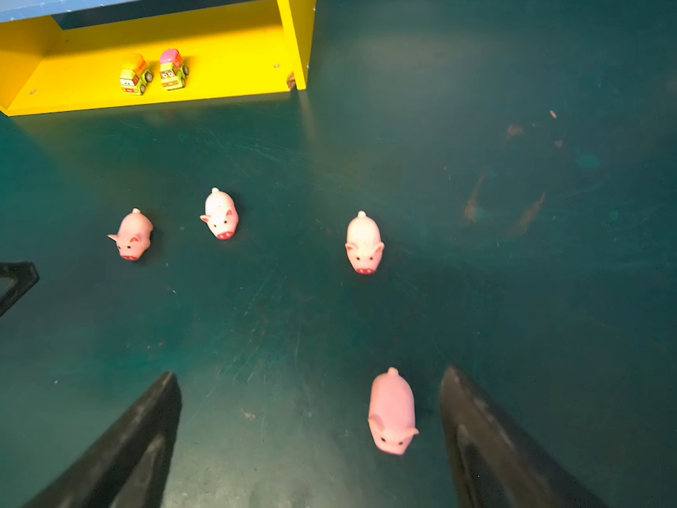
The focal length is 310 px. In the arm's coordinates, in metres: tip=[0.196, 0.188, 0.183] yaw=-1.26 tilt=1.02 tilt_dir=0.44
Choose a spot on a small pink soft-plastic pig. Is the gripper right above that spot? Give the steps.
Small pink soft-plastic pig: pixel (135, 229)
Going straight down, the gripper lands at: (345, 407)
Gap right in the image ≈ -0.213 m
Gap up in the image ≈ 0.152 m
Image right, in the arm's axes = (cos(yaw), sin(yaw)) = (cos(-1.26), sin(-1.26)) = (0.306, -0.952)
Image up, in the arm's axes = (-sin(yaw), cos(yaw)) = (0.952, 0.306)
Move = gap right · image right + gap up · image up = -0.213 · (0.306, -0.952) + 0.152 · (0.952, 0.306) = (0.080, 0.249) m
Goal = tip + move = (0.196, 0.188) + (0.080, 0.249) = (0.276, 0.437) m
Length of the move = √(0.080² + 0.249²) = 0.262 m
Lined up (within 0.02 m)? 0.262 ≥ 0.02, so no
